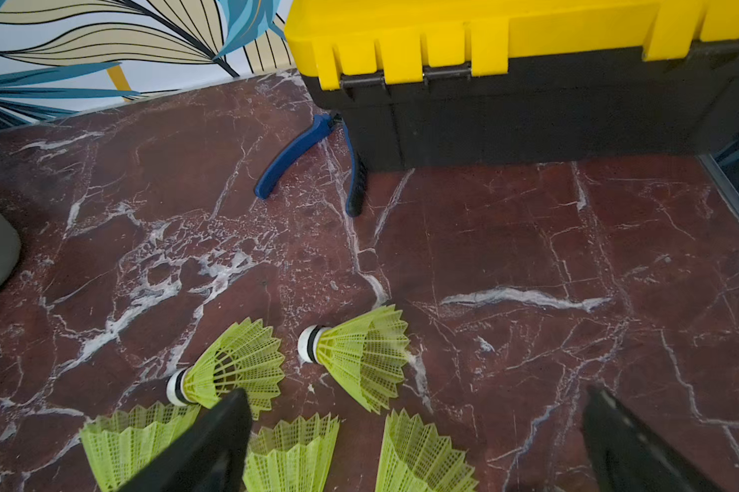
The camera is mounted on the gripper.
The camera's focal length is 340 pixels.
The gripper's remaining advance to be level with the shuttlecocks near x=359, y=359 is 8.5 cm.
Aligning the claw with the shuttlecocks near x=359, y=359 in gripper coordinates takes 3.6 cm to the left and 8.0 cm down.
